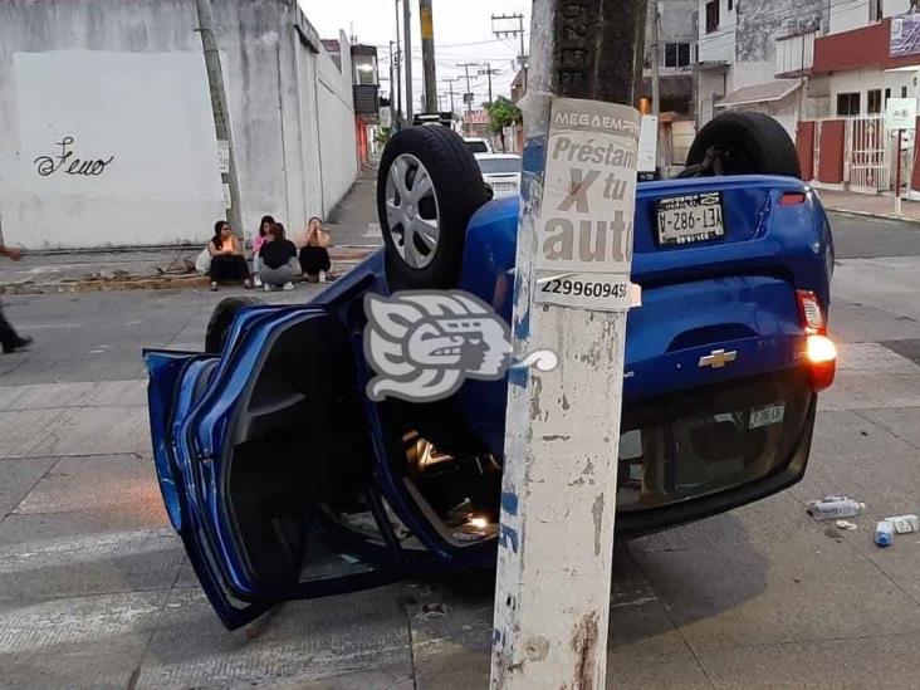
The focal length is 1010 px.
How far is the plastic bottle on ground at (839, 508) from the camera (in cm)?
488.9
